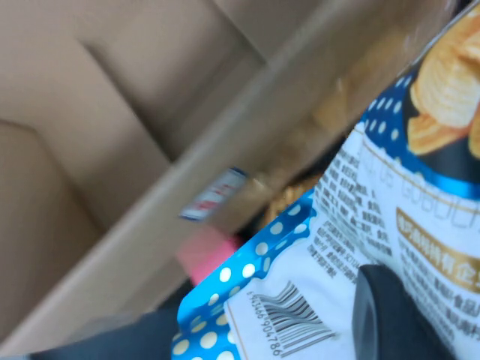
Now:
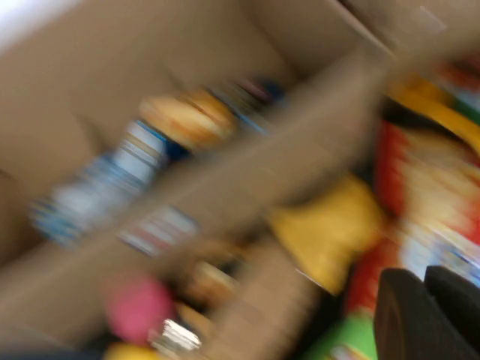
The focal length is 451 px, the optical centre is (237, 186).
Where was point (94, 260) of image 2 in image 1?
[164, 238]
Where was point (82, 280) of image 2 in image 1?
[155, 258]
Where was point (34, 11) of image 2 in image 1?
out of view
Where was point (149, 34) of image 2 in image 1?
out of view
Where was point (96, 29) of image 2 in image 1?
out of view
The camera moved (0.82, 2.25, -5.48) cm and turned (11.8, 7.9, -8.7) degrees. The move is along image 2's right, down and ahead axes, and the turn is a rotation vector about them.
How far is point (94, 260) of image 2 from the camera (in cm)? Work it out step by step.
In image 1: (164, 238)
Lens distortion: small
Corrected for the turn = (164, 238) rotated by (-11.8, -7.9, 8.7) degrees = (78, 321)
Parallax in y = 321 − 260 = 61 px
Pixels from centre = 321 − 186 = 135 px
Depth = (focal length × move down − pixels from centre × move ahead) ÷ parallax = (451 × 2.25 − 135 × (-5.48)) ÷ 61 = (1014.75 − (-739.8)) ÷ 61 = 1754.55 ÷ 61 = 28.8 cm
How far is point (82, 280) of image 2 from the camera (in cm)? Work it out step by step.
In image 1: (155, 258)
Lens distortion: small
Corrected for the turn = (155, 258) rotated by (-11.8, -7.9, 8.7) degrees = (64, 343)
Parallax in y = 343 − 280 = 63 px
Pixels from centre = 343 − 186 = 157 px
Depth = (focal length × move down − pixels from centre × move ahead) ÷ parallax = (451 × 2.25 − 157 × (-5.48)) ÷ 63 = (1014.75 − (-860.36)) ÷ 63 = 1875.11 ÷ 63 = 29.8 cm
